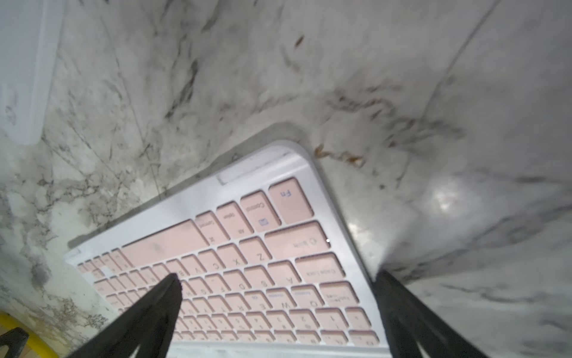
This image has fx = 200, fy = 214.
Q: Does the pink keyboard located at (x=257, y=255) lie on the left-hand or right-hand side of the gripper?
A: For the pink keyboard located at (x=257, y=255), it's left.
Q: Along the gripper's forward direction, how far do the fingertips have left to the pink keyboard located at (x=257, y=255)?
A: That'd be 1.5 cm.
